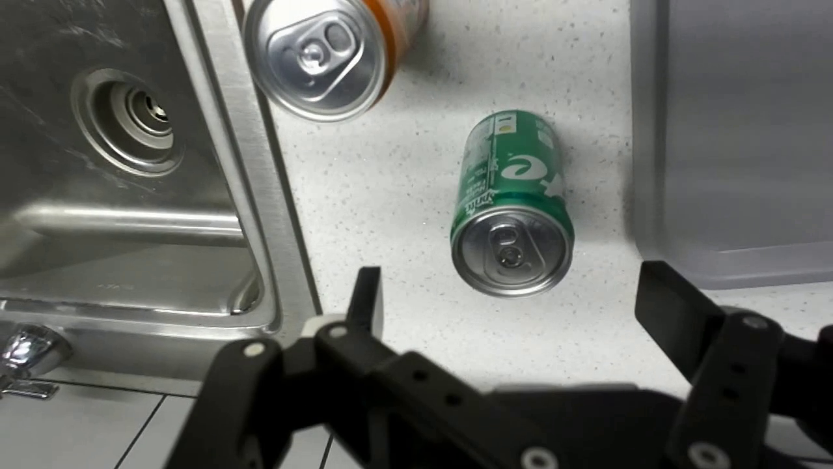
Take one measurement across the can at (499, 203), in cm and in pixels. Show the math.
Real size: about 4.9 cm
Edge pixels: (456, 203), (565, 203)
Apparent size = 565 - 456 = 109 px
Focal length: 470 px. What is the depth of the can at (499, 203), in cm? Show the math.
Distance from the camera = focal length * real size / apparent size = 470 * 4.9 / 109 = 21.1 cm
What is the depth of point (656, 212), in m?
0.297
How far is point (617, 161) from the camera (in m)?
0.290
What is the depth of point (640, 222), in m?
0.295
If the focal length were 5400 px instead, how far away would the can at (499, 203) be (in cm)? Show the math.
Distance from the camera = focal length * real size / apparent size = 5400 * 4.9 / 109 = 242.8 cm
